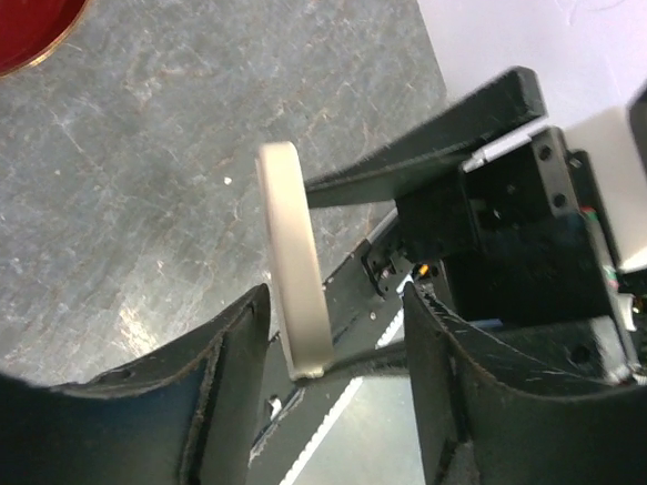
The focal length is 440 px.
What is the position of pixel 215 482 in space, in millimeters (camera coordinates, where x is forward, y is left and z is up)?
(83, 20, -46)

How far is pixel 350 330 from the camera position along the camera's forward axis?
501mm

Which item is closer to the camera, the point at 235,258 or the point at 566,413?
the point at 566,413

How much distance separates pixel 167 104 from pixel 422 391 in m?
0.333

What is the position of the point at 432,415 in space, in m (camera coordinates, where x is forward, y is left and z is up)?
(0.098, -0.025, -0.039)

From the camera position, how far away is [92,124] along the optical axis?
1.051 ft

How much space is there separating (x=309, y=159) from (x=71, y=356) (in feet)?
0.946

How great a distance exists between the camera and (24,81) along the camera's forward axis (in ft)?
0.957

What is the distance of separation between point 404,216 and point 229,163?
0.720 feet

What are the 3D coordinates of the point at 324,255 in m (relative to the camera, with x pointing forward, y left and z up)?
(0.483, -0.002, -0.015)

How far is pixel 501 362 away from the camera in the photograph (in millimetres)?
82

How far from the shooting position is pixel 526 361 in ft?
0.275

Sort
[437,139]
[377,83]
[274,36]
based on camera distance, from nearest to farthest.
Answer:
[437,139] < [274,36] < [377,83]

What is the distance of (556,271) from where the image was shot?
0.164 metres

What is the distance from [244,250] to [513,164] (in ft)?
0.899

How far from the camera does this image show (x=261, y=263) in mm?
421

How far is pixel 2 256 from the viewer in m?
0.279

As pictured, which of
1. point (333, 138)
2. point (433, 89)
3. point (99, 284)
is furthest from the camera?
point (433, 89)

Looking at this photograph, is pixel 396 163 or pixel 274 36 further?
pixel 274 36

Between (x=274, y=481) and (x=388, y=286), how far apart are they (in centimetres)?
25.2

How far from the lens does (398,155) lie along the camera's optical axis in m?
0.181

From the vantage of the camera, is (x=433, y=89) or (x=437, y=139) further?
(x=433, y=89)

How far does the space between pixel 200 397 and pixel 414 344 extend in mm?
65
